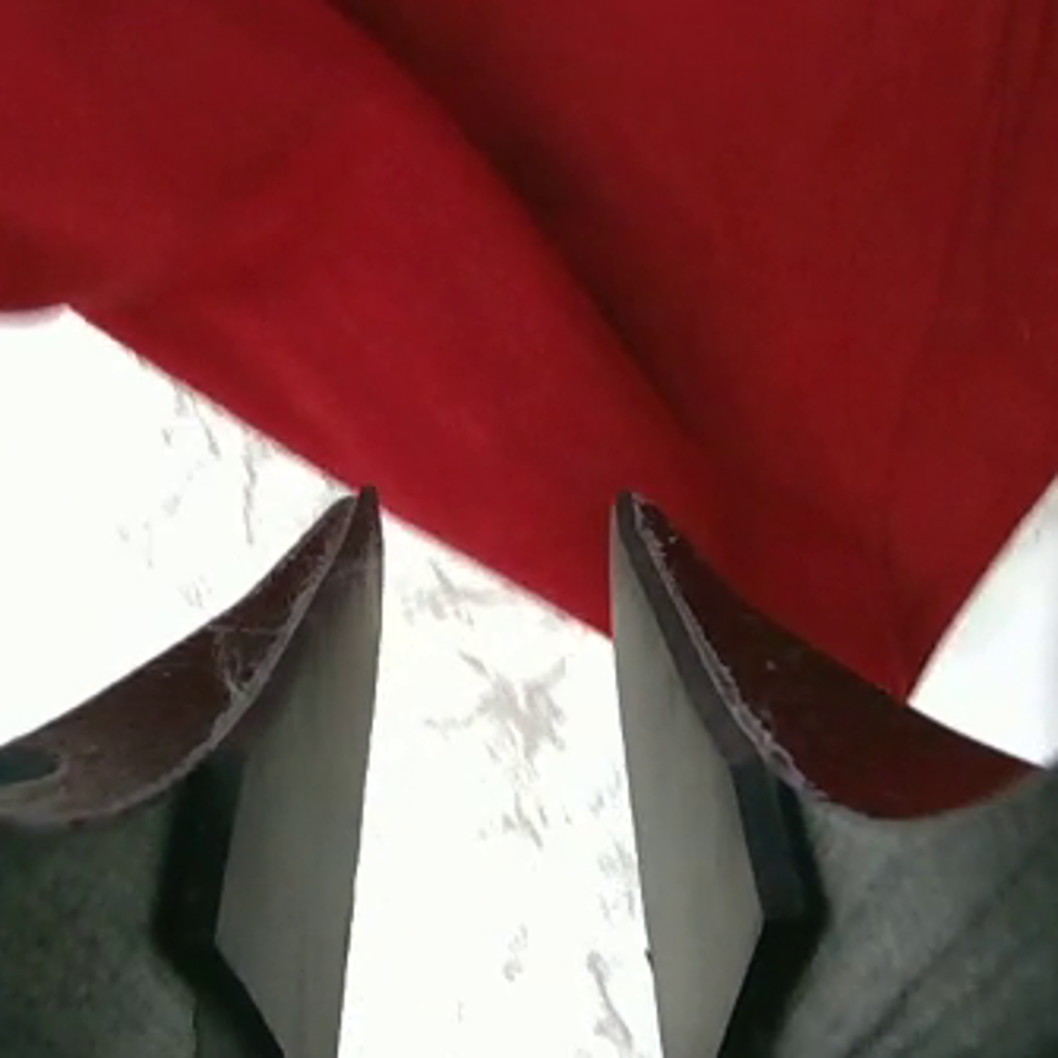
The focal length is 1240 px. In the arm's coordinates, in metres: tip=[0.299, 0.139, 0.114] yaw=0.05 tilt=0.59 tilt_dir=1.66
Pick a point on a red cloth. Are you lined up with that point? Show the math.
Red cloth: at (566, 55)
Going straight down, the gripper lands at: (508, 349)
Offset right in the image ~ 0.011 m
Offset up in the image ~ 0.053 m
Image right, in the arm's axes = (cos(yaw), sin(yaw)) = (cos(0.05), sin(0.05)) = (0.999, 0.050)
Image up, in the arm's axes = (-sin(yaw), cos(yaw)) = (-0.050, 0.999)
Move = offset right * image right + offset up * image up = 0.011 * (0.999, 0.050) + 0.053 * (-0.050, 0.999) = (0.008, 0.053) m
Target = tip + move = (0.299, 0.139) + (0.008, 0.053) = (0.307, 0.192) m
Length of the move = sqrt(0.008**2 + 0.053**2) = 0.054 m
Lined up (within 0.02 m)? 0.054 >= 0.02, so no
